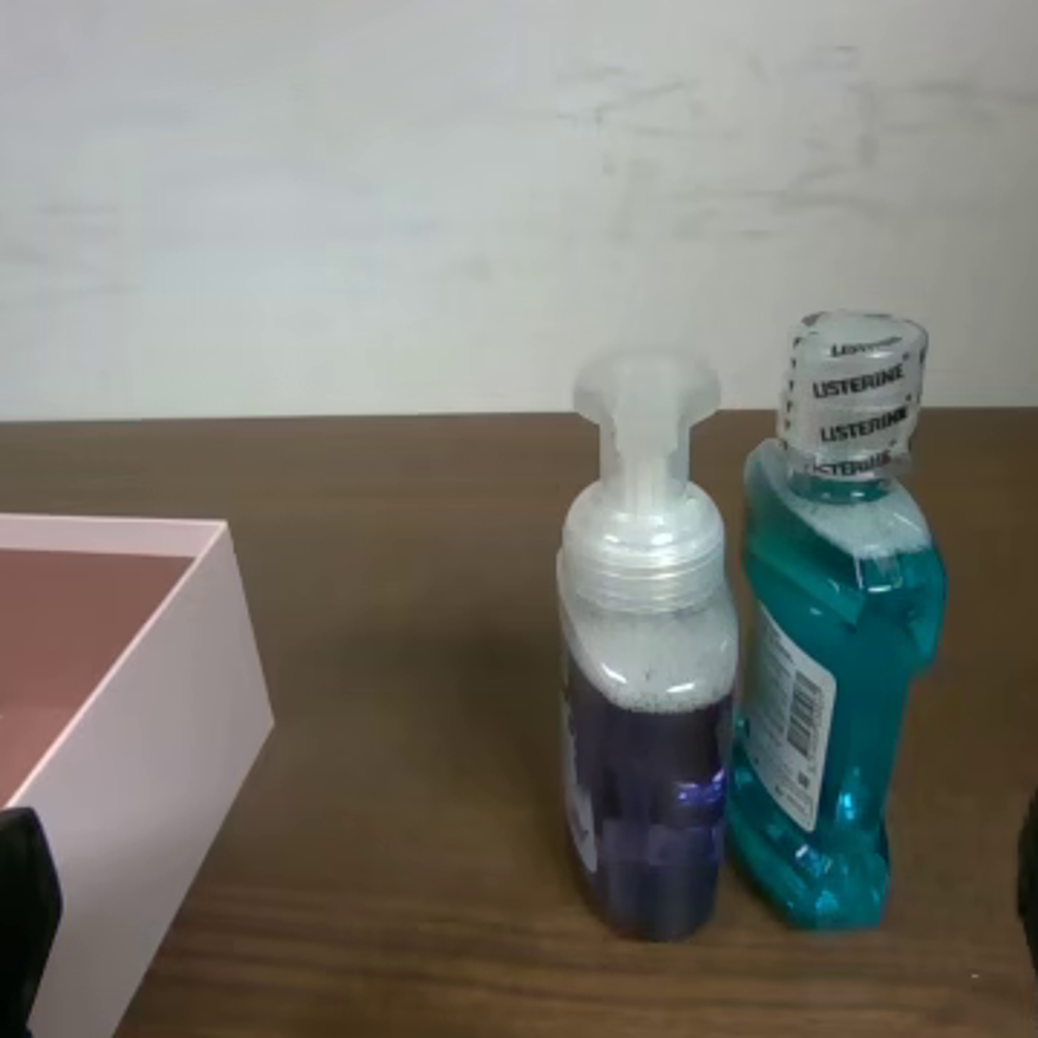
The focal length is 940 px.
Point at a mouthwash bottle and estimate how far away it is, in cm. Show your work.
Location: (846, 575)
Edges: (759, 616), (937, 624)
Apparent span = sqrt((937 - 759)**2 + (624 - 616)**2) = 178 px
True span ~ 4.2 cm
Depth = focal length * true span / apparent span = 940 * 4.2 / 178 = 22.2 cm
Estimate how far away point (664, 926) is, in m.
0.273
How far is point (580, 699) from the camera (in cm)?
24.5
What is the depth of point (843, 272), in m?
0.565
